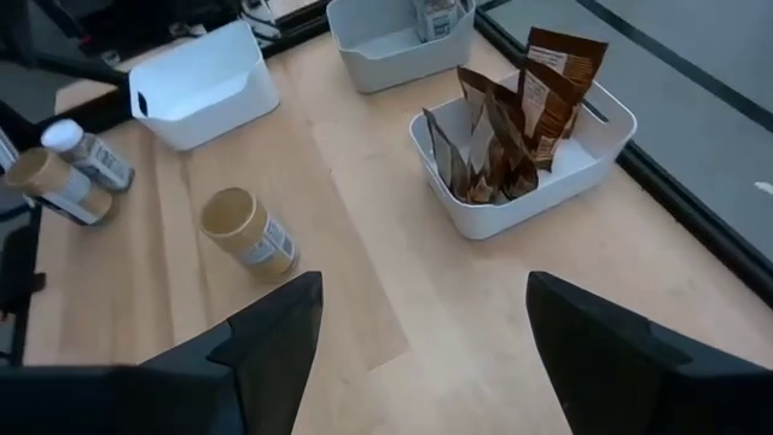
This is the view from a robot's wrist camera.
Is the white tray at <586, 152> right of the gripper or left of it?
right
Tell me the along-axis distance from the gripper's tips to the white tray at <586, 152>.
around 35.0 centimetres
